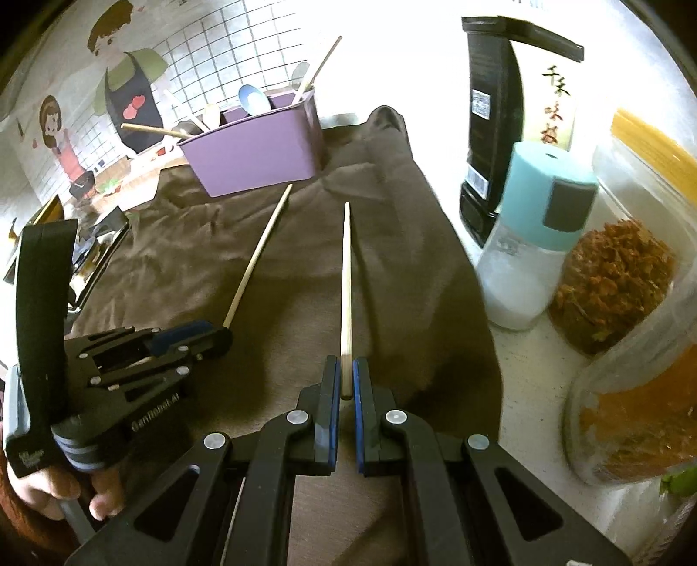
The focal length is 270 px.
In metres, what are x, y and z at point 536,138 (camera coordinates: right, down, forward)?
(0.125, -0.104, 0.121)

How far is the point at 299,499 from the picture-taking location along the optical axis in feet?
0.38

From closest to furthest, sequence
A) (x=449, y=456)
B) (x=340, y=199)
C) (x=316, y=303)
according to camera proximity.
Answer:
(x=449, y=456) → (x=316, y=303) → (x=340, y=199)

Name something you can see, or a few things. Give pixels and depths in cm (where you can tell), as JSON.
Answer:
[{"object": "pale countertop", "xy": [536, 370], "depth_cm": 14.3}, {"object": "white tiled wall", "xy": [209, 57]}, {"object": "crumpled brown cloth", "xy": [392, 227], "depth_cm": 23.0}]

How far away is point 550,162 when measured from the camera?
87 mm

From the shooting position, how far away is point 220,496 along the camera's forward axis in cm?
4.7

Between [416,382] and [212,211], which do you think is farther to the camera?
[212,211]

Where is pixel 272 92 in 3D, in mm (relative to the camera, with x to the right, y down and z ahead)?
(-125, -340, 342)

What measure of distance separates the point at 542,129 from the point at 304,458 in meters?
0.21

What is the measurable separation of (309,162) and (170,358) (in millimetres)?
271

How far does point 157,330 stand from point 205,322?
40 mm

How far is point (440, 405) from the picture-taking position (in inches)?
4.53

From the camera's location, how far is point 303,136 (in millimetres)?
268

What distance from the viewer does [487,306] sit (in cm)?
16.4

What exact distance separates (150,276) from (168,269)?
0.03 metres

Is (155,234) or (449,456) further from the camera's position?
(155,234)

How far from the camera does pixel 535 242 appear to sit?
110 millimetres

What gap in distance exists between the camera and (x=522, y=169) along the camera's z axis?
3.74 inches
